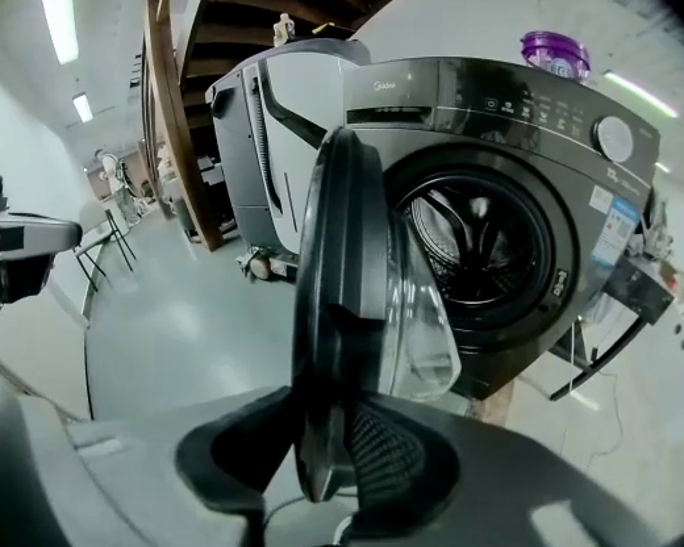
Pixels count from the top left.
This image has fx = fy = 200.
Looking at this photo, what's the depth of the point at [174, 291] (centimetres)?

I'd estimate 107.9 centimetres.

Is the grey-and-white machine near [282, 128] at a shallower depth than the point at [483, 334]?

nope

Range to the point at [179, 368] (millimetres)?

Close to 660 millimetres.

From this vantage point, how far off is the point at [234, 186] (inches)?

Estimated at 32.2 inches.

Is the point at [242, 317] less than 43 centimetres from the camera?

nope

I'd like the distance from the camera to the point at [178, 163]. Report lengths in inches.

I'd say 39.7 inches.

